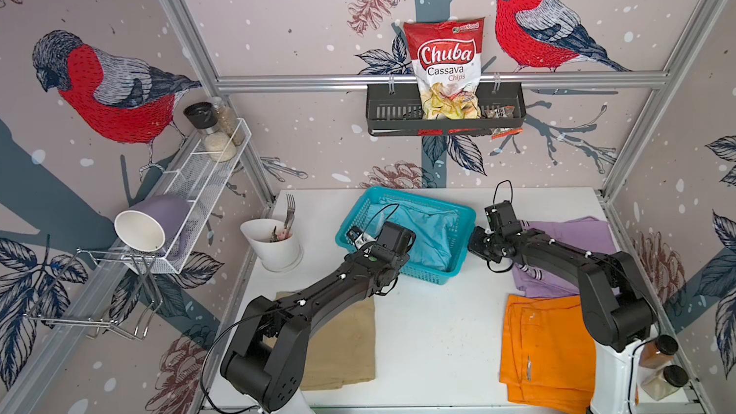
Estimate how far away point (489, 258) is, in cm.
92.6
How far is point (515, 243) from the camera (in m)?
0.74
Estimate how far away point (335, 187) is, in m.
1.25
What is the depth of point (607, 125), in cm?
110.7
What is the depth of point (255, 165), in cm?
115.6
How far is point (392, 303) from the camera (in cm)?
95.7
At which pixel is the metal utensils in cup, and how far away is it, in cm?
(285, 232), 102.0 cm
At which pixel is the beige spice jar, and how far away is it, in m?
(668, 382), 0.750 m
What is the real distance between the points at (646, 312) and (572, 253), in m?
0.14
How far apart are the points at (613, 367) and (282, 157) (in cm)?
107.7
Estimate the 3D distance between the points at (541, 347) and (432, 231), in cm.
41.5
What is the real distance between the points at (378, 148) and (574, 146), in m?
0.64
